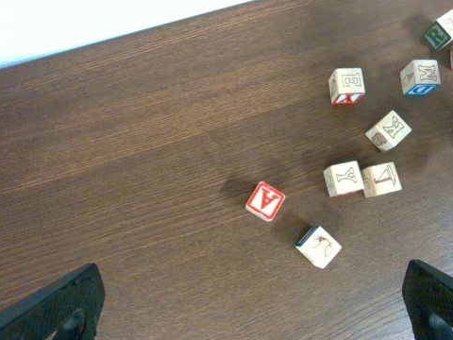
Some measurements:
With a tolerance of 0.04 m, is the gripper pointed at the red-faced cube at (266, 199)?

No.

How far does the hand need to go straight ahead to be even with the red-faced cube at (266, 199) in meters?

0.193 m.

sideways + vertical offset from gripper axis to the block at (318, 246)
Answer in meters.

0.062 m to the right, 0.128 m down.

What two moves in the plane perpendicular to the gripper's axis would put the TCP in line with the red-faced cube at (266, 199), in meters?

0.011 m to the right, 0.089 m down.

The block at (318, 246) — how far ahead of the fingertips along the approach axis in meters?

0.168 m.

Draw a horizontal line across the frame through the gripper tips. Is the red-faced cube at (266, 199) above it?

Yes.

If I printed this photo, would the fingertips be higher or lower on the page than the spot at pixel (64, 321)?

Higher.

